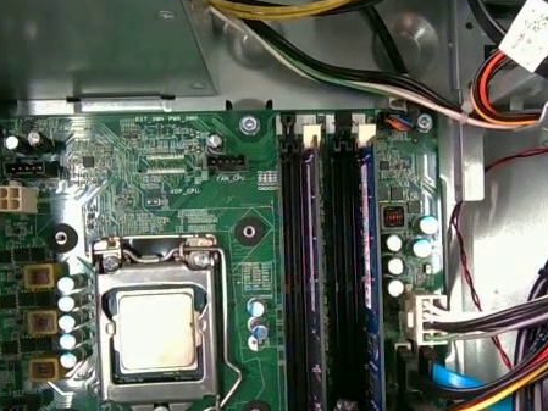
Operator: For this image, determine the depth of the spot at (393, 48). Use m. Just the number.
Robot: 0.212
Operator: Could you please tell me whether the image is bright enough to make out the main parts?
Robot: Yes, the lighting is bright enough to see the main parts clearly.
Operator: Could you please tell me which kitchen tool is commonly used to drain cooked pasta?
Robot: A colander
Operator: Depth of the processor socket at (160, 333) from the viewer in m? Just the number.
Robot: 0.189
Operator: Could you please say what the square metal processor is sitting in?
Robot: A metal-framed socket
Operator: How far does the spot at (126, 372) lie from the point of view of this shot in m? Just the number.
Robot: 0.189
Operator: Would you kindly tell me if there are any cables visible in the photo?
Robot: Yes, there are several cables visible.
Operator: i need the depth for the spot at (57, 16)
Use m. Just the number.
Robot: 0.135
